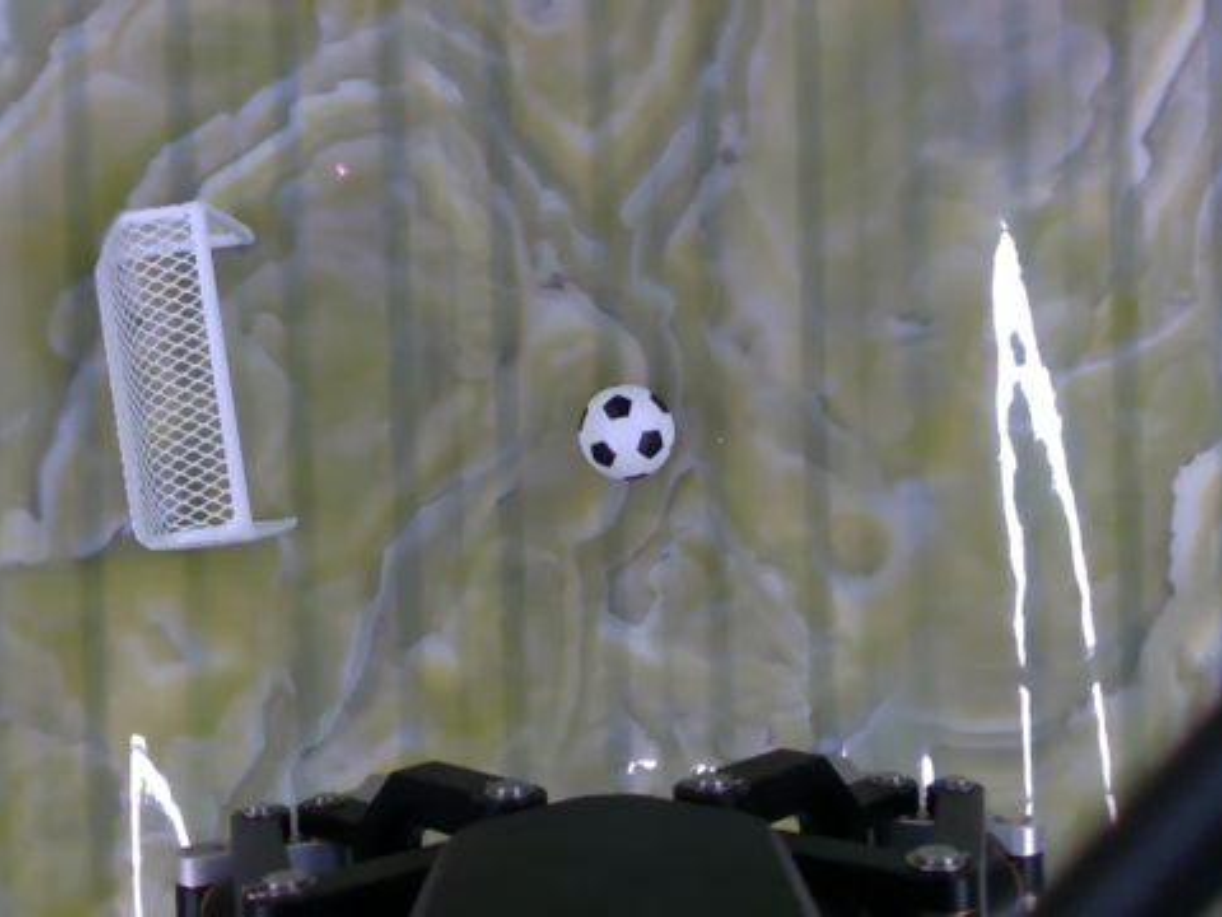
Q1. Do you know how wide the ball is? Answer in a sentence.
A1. The width across the ball works out to 3.4 centimeters.

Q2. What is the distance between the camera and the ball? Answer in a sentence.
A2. From where the picture was taken, the ball is about 41.2 centimeters away.

